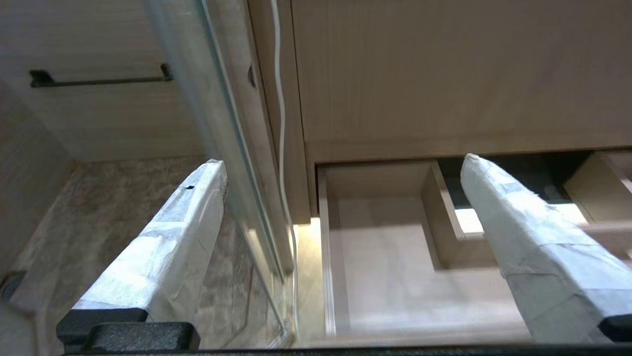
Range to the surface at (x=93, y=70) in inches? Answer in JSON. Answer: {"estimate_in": 41.1}
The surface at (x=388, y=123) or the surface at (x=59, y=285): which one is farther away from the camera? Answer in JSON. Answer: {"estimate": "surface at (x=59, y=285)"}
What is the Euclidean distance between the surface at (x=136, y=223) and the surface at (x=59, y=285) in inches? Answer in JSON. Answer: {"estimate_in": 10.9}
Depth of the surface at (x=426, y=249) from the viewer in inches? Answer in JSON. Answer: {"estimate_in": 29.9}
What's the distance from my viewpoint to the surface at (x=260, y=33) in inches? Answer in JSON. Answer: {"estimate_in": 18.4}
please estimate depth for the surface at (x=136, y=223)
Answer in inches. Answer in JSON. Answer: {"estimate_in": 44.8}
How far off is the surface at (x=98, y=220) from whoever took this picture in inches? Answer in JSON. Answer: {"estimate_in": 45.2}
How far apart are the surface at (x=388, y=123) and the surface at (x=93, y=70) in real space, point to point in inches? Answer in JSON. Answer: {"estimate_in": 39.7}
